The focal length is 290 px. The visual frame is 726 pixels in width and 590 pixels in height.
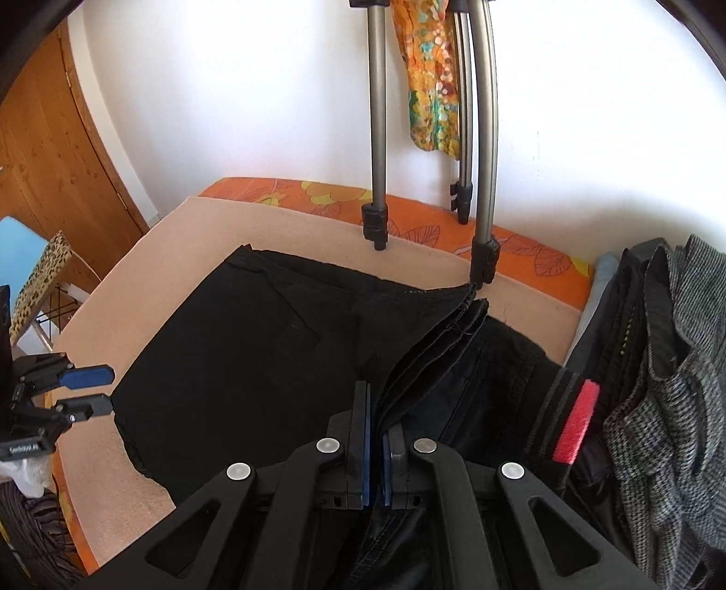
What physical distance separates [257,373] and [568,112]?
33.7 centimetres

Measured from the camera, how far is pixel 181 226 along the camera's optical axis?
45.9cm

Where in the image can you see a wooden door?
(51, 155)

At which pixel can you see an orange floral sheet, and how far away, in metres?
[320,197], 0.403 metres

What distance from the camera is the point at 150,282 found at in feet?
1.177

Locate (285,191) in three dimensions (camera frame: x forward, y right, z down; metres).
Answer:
(0.444, -0.129, -0.174)

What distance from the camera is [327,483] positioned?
0.199 ft

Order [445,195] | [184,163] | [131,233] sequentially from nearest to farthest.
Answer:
[445,195]
[184,163]
[131,233]

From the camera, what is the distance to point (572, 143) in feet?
0.591

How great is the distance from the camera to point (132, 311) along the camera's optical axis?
0.324 metres

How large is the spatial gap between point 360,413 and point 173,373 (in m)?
0.198

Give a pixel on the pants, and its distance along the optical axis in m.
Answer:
(236, 359), 0.199 m

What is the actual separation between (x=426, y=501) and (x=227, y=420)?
0.526 ft

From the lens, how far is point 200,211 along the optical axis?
0.478m

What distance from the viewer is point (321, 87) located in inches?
11.70

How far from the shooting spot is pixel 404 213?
340 millimetres

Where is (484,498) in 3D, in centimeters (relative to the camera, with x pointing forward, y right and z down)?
(5.5, 3.1, 5.2)

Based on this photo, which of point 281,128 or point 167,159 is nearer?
point 281,128

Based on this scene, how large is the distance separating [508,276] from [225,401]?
0.894ft

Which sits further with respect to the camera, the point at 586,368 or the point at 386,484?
the point at 586,368
